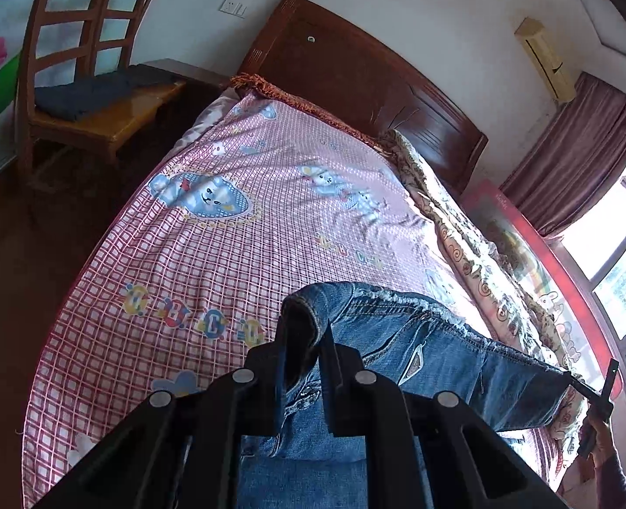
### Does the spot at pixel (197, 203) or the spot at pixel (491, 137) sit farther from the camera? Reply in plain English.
The spot at pixel (491, 137) sits farther back.

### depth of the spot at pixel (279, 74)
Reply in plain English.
Looks like 48.7 inches.

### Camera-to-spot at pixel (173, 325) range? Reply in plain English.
Close to 9.5 inches.

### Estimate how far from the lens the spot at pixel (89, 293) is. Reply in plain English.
Roughly 7.9 inches from the viewpoint.

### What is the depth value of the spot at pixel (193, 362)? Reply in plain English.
Approximately 9.0 inches.

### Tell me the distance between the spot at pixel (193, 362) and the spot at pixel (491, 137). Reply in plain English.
Estimated: 97.6 inches.

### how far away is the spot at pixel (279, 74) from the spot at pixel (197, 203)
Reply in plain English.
49.0 inches

